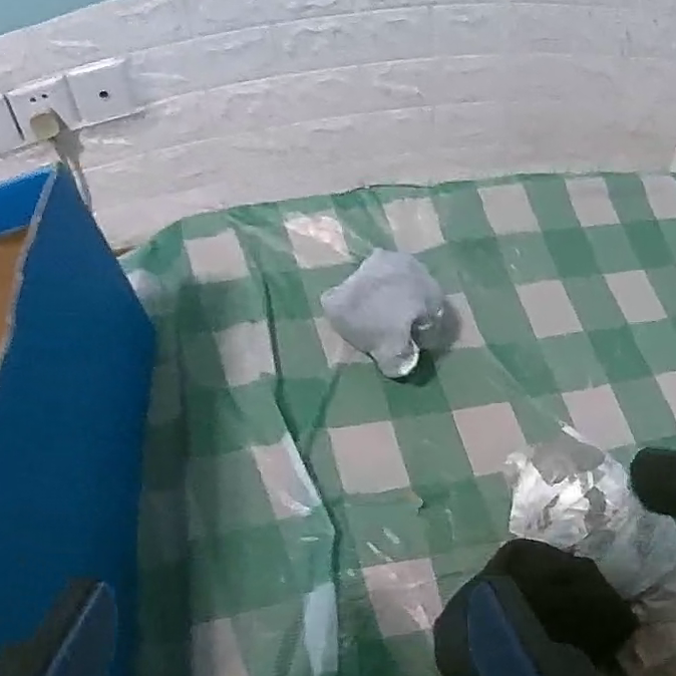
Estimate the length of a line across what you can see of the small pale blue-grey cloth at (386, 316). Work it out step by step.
True size ≈ 4.7 cm
Opposite edges: (353, 345), (432, 277)
Apparent size = √((432 - 353)² + (345 - 277)²) = 104 px
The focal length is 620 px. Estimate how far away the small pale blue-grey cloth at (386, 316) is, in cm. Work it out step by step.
Distance from the camera = focal length · true size / apparent size = 620 · 4.7 / 104 = 28.0 cm
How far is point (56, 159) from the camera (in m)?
0.749
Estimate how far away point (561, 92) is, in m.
0.712
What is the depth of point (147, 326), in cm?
29.0
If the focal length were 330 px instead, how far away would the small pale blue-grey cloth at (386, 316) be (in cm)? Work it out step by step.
Distance from the camera = focal length · true size / apparent size = 330 · 4.7 / 104 = 14.9 cm
